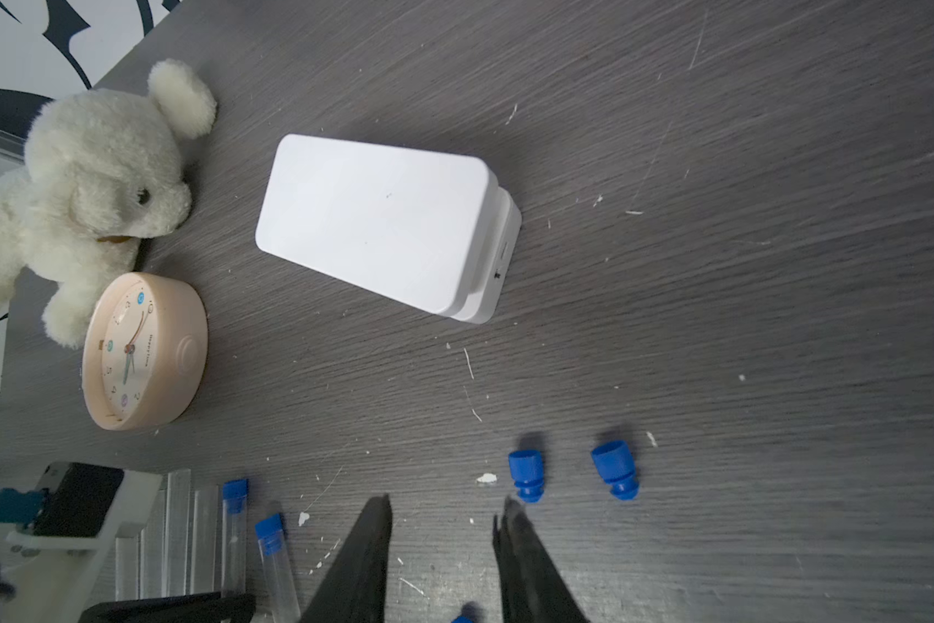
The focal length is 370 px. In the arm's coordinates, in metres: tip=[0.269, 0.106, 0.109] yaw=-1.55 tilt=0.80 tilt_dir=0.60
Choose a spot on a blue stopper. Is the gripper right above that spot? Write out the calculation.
Blue stopper: at (615, 463)
Spot straight below the gripper: (559, 449)
Error right in the image ≈ 0.027 m
Error up in the image ≈ -0.002 m
Image right, in the arm's axes = (cos(yaw), sin(yaw)) = (cos(-1.55), sin(-1.55)) = (0.021, -1.000)
Image up, in the arm's axes = (-sin(yaw), cos(yaw)) = (1.000, 0.021)
Move = error right × image right + error up × image up = 0.027 × (0.021, -1.000) + (-0.002) × (1.000, 0.021) = (-0.001, -0.027) m
Goal = tip + move = (0.269, 0.106) + (-0.001, -0.027) = (0.268, 0.079) m
Length of the move = √((-0.001)² + (-0.027)²) = 0.027 m
Lined up (within 0.02 m)? 0.027 ≥ 0.02, so no
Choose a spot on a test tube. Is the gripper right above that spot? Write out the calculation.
Test tube: at (270, 527)
Spot straight below the gripper: (559, 449)
Error right in the image ≈ -0.190 m
Error up in the image ≈ -0.062 m
Image right, in the arm's axes = (cos(yaw), sin(yaw)) = (cos(-1.55), sin(-1.55)) = (0.021, -1.000)
Image up, in the arm's axes = (-sin(yaw), cos(yaw)) = (1.000, 0.021)
Move = error right × image right + error up × image up = -0.190 × (0.021, -1.000) + (-0.062) × (1.000, 0.021) = (-0.066, 0.189) m
Goal = tip + move = (0.269, 0.106) + (-0.066, 0.189) = (0.203, 0.295) m
Length of the move = √((-0.066)² + 0.189²) = 0.200 m
Lined up (within 0.02 m)? 0.200 ≥ 0.02, so no
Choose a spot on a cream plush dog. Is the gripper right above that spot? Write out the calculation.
Cream plush dog: at (97, 190)
Spot straight below the gripper: (559, 449)
Error right in the image ≈ -0.315 m
Error up in the image ≈ 0.160 m
Image right, in the arm's axes = (cos(yaw), sin(yaw)) = (cos(-1.55), sin(-1.55)) = (0.021, -1.000)
Image up, in the arm's axes = (-sin(yaw), cos(yaw)) = (1.000, 0.021)
Move = error right × image right + error up × image up = -0.315 × (0.021, -1.000) + 0.160 × (1.000, 0.021) = (0.153, 0.318) m
Goal = tip + move = (0.269, 0.106) + (0.153, 0.318) = (0.422, 0.424) m
Length of the move = √(0.153² + 0.318²) = 0.353 m
Lined up (within 0.02 m)? 0.353 ≥ 0.02, so no
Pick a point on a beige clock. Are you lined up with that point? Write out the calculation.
Beige clock: at (145, 339)
Spot straight below the gripper: (559, 449)
Error right in the image ≈ -0.313 m
Error up in the image ≈ 0.058 m
Image right, in the arm's axes = (cos(yaw), sin(yaw)) = (cos(-1.55), sin(-1.55)) = (0.021, -1.000)
Image up, in the arm's axes = (-sin(yaw), cos(yaw)) = (1.000, 0.021)
Move = error right × image right + error up × image up = -0.313 × (0.021, -1.000) + 0.058 × (1.000, 0.021) = (0.051, 0.314) m
Goal = tip + move = (0.269, 0.106) + (0.051, 0.314) = (0.320, 0.420) m
Length of the move = √(0.051² + 0.314²) = 0.318 m
Lined up (within 0.02 m)? 0.318 ≥ 0.02, so no
